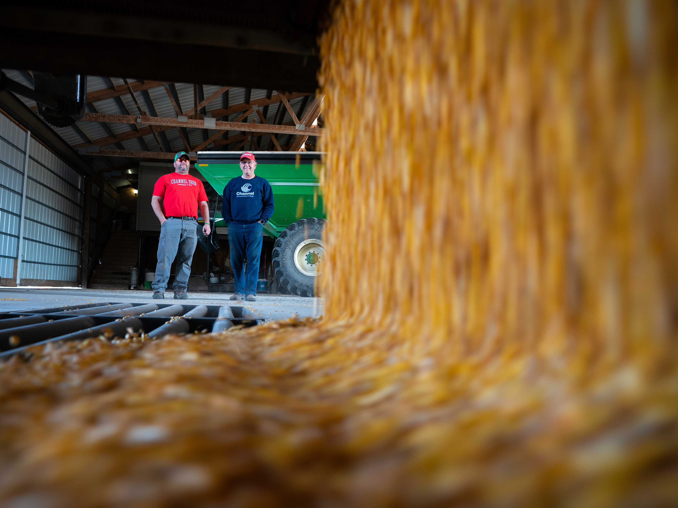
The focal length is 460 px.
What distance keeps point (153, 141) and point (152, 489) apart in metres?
13.8

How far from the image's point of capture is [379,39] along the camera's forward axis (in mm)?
1080

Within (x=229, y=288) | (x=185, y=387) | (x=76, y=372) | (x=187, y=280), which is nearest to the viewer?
(x=185, y=387)

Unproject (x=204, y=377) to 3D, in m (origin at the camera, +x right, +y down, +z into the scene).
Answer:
(-0.21, 0.19, 0.73)

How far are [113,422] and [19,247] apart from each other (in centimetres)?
1125

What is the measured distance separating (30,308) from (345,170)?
87.0 inches

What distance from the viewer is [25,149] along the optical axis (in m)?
9.73

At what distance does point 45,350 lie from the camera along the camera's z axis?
44.6 inches

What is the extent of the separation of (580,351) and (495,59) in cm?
40

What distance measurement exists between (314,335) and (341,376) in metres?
0.40

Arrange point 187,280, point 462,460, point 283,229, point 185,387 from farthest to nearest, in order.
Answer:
1. point 283,229
2. point 187,280
3. point 185,387
4. point 462,460

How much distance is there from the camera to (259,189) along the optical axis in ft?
15.2

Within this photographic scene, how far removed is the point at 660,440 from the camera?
37 centimetres

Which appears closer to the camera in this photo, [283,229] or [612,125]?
[612,125]

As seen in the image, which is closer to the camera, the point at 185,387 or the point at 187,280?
the point at 185,387

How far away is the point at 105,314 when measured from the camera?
2240 millimetres

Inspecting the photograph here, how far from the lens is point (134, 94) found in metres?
9.64

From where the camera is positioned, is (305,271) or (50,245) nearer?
(305,271)

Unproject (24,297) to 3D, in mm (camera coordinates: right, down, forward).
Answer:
(-2693, 370, 3961)

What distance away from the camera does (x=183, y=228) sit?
4.69 metres

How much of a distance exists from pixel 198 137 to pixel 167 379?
541 inches

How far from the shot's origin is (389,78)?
1.02 metres

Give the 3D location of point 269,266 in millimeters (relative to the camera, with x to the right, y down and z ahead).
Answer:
(-1911, 357, 12728)
